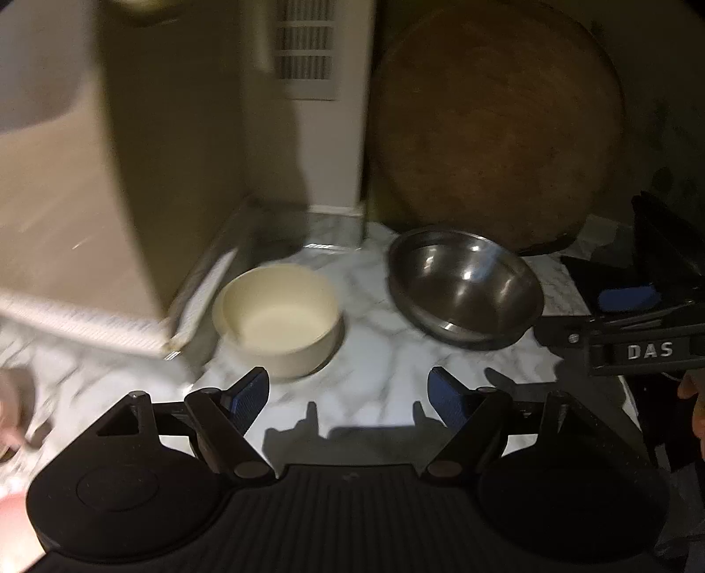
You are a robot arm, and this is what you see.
distance between pixel (x=507, y=328) and pixel (x=468, y=137) (centimetres) ... 23.0
pixel (x=468, y=137) distance from lens (centimetres) ... 34.8
distance camera to pixel (x=382, y=280) (centimetres) ... 41.3
